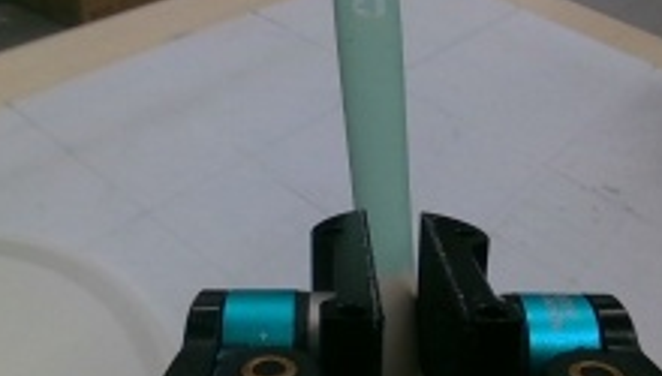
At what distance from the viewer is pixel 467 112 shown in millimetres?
437

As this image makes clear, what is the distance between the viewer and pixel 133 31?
1.640ft

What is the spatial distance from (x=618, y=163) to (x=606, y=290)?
0.386 ft

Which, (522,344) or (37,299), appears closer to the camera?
(522,344)

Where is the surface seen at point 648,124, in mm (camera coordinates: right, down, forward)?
(218, -43, 452)

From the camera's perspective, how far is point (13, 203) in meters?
0.32

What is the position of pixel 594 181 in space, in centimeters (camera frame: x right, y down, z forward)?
(15.8, -0.3, 39.3)

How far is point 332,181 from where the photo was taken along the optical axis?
36.5 centimetres

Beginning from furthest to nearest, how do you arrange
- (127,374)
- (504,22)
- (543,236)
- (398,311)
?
1. (504,22)
2. (543,236)
3. (127,374)
4. (398,311)

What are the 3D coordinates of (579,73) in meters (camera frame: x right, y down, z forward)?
(0.188, -0.086, 0.501)

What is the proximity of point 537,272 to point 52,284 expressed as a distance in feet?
0.75

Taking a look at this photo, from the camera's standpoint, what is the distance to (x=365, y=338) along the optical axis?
0.07m

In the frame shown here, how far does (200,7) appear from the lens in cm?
54.2

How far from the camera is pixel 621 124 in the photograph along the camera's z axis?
1.469 ft

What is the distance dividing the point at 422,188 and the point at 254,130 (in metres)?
0.11

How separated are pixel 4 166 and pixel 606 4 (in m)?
2.46

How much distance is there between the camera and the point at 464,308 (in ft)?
0.25

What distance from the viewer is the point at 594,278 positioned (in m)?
0.33

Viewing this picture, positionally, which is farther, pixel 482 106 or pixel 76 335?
pixel 482 106

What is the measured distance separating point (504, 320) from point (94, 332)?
222 millimetres

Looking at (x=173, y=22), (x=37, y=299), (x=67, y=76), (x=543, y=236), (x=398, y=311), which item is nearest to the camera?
(x=398, y=311)

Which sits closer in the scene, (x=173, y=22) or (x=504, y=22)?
(x=173, y=22)
